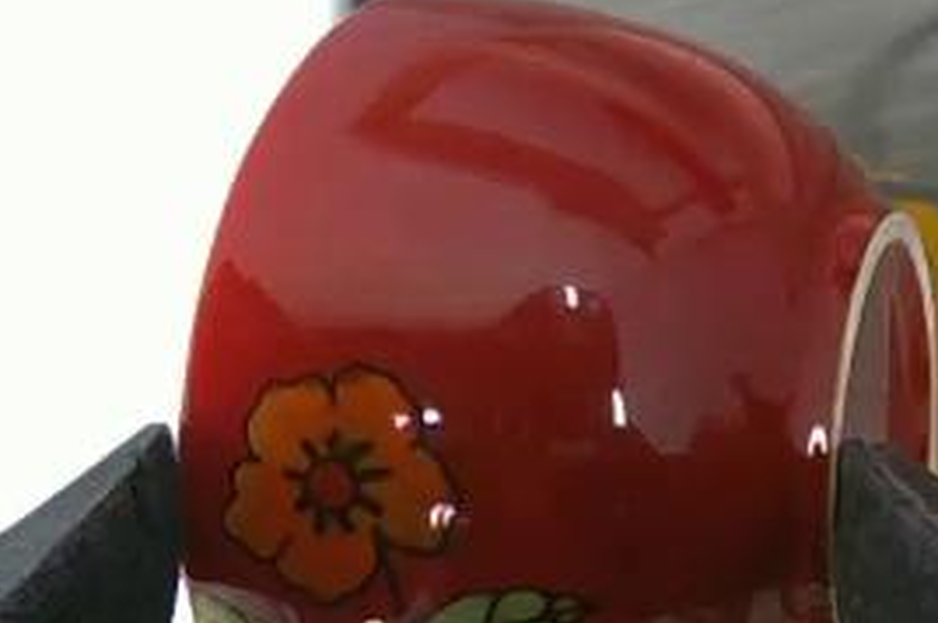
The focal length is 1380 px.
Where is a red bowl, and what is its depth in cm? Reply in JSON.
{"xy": [551, 302], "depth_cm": 12.8}
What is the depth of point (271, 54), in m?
0.458
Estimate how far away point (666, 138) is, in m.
0.139
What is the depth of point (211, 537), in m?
0.133
